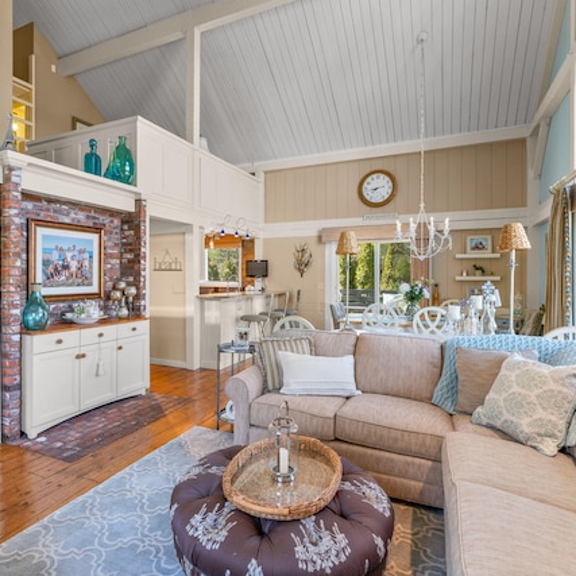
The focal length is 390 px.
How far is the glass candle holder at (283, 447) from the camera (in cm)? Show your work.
Opposite edges: (283, 401), (284, 483)
True size ~ 38.1 cm
Apparent size = sqrt((284 - 283)**2 + (483 - 401)**2) = 82 px
Depth = focal length * true size / apparent size = 390 * 38.1 / 82 = 181.2 cm
